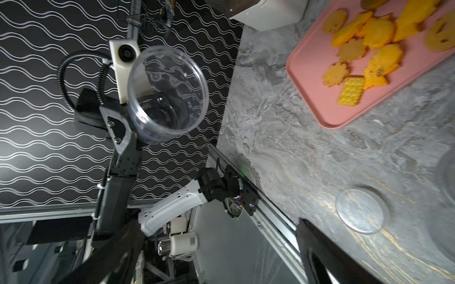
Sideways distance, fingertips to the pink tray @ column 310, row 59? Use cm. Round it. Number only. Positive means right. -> 20
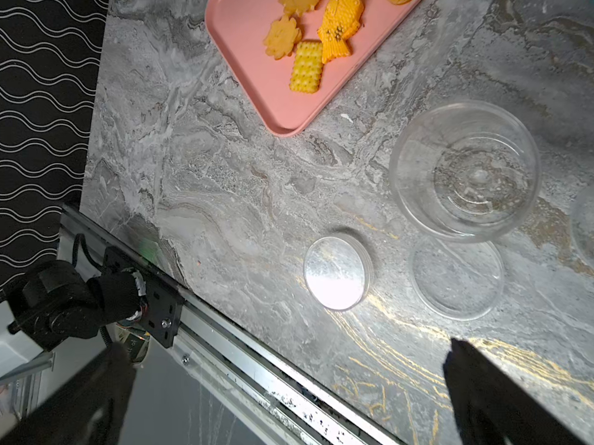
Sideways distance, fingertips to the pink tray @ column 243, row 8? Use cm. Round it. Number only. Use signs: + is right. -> -6
